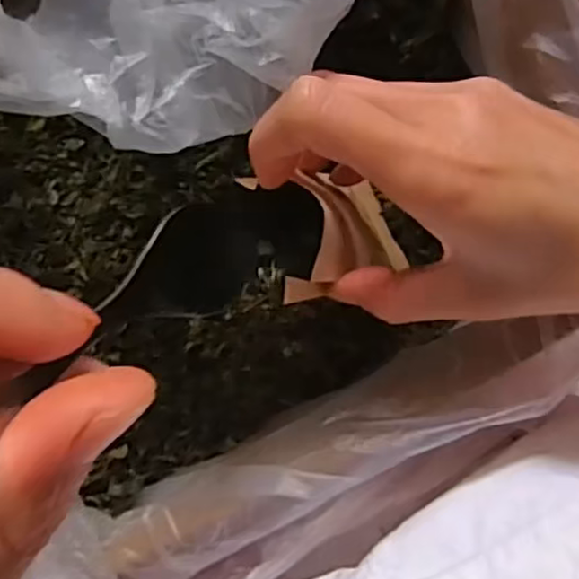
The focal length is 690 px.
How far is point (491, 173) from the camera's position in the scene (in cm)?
18.5

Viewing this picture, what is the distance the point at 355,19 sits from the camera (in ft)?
0.923

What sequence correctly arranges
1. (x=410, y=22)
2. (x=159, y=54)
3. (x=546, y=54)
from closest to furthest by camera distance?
(x=159, y=54)
(x=546, y=54)
(x=410, y=22)

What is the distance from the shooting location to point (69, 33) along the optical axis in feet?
0.661

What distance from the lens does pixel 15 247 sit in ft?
0.998

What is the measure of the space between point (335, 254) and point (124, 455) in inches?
5.09

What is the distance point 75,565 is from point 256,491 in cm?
6.1

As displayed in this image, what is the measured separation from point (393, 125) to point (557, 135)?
0.051m

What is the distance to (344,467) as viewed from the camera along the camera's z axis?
24.9 cm

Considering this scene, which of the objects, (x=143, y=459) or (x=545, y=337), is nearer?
(x=545, y=337)

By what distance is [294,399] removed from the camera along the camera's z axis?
32.2cm

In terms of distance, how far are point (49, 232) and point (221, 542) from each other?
14.7 centimetres

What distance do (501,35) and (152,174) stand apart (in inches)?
6.69

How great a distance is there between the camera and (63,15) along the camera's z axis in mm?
200

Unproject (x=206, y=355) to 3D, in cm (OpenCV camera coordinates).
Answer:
(-3.6, 2.7, 32.5)

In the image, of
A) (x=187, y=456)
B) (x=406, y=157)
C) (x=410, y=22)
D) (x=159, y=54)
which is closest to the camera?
(x=406, y=157)

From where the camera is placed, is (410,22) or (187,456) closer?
(410,22)

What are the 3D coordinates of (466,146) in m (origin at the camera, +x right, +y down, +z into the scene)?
(0.050, -0.040, 0.185)

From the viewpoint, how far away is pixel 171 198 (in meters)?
0.329

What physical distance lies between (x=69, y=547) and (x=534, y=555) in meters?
0.151

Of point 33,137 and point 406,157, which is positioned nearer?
point 406,157

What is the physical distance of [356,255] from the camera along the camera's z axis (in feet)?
0.848

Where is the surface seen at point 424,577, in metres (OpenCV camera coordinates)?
(0.045, 0.091, 0.237)
